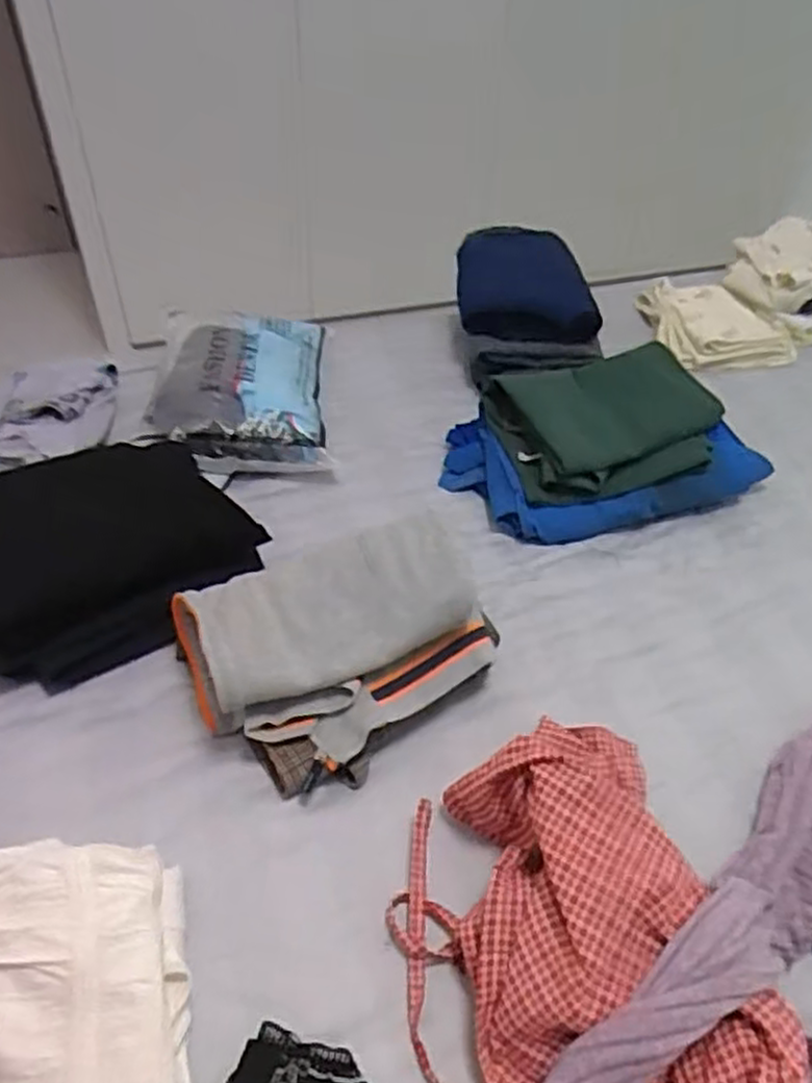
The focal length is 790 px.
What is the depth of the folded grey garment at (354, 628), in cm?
75.6
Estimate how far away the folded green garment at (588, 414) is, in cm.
100.1
